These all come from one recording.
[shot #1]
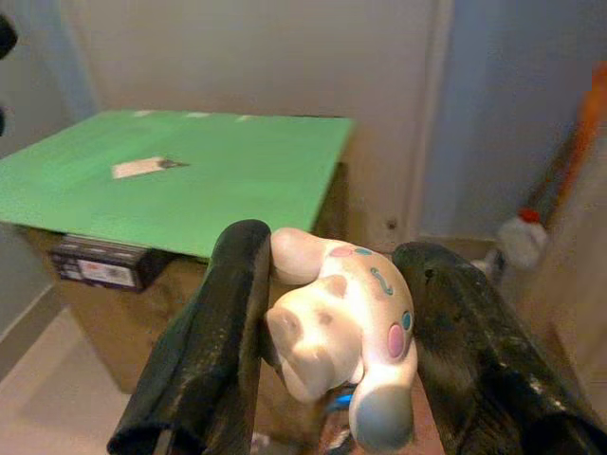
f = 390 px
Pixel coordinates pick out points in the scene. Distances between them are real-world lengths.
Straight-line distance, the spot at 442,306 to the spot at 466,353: 0.012m.
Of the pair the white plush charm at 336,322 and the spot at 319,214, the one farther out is the spot at 319,214.
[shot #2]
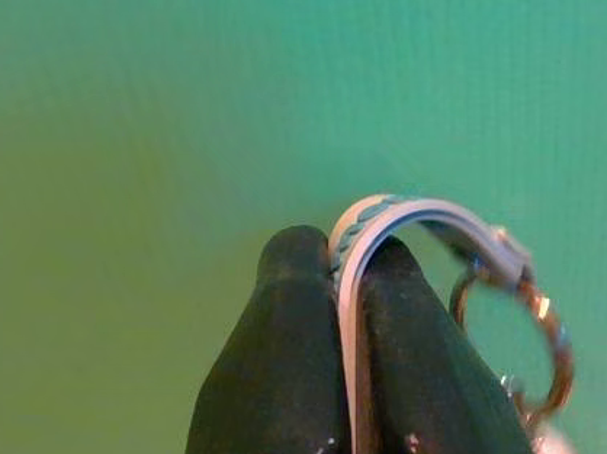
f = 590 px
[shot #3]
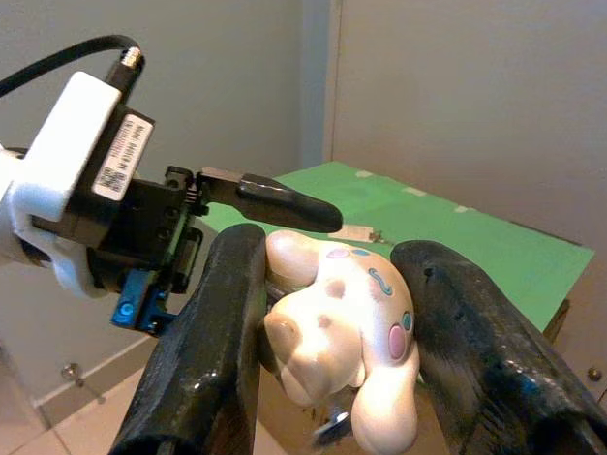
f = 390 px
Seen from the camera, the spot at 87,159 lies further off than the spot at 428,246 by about 0.020m.
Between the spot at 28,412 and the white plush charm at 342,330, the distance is 1.152m.
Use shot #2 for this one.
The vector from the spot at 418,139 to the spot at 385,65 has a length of 0.015m.
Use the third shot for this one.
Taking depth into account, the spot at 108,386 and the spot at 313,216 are 1.047m apart.
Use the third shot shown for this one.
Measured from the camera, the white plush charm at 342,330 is 0.081m away.
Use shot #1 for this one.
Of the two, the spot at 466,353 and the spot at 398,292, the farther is the spot at 398,292.
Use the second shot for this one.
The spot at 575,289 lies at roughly 0.130m from the camera.
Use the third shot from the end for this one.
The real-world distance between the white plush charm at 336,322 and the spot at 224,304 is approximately 0.024m.
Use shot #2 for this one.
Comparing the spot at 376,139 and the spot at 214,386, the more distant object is the spot at 376,139.
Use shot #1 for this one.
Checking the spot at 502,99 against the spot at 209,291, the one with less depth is the spot at 209,291.
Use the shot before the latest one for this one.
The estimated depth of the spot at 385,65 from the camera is 0.100m.
